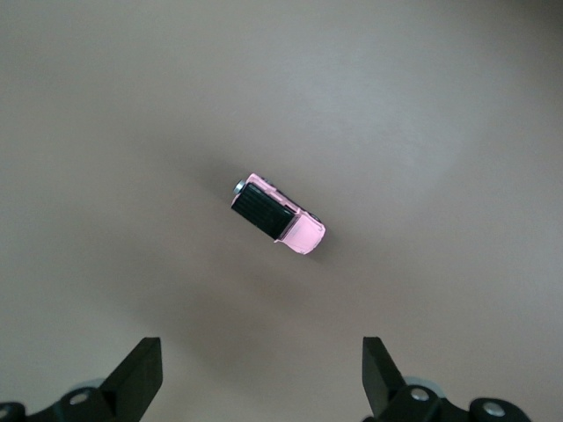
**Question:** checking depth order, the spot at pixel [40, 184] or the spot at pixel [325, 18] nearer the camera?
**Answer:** the spot at pixel [325, 18]

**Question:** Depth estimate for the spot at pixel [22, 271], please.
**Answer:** 523 millimeters

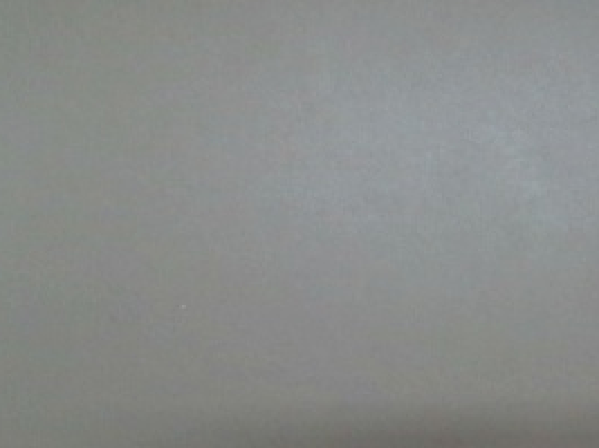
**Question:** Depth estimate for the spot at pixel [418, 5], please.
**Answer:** 559 millimeters

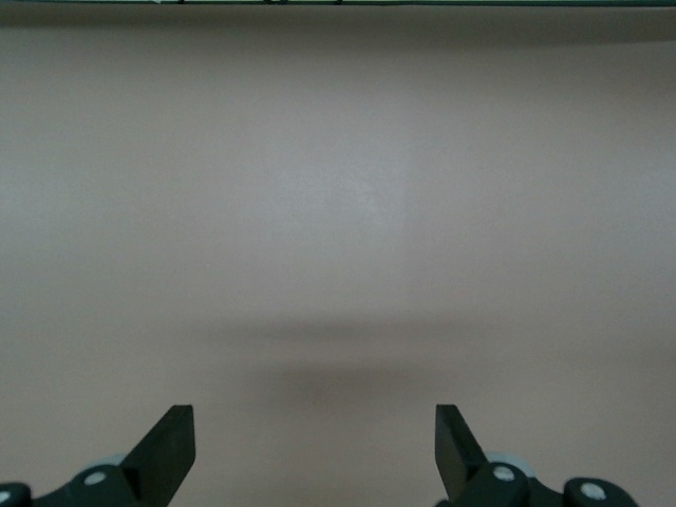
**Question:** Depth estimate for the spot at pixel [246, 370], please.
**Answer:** 569 millimeters

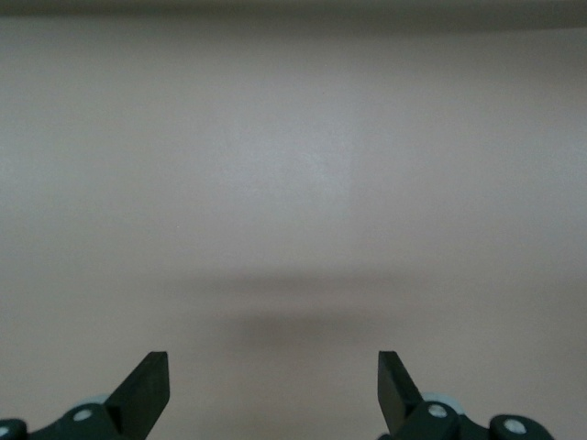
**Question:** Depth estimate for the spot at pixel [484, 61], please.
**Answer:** 541 millimeters

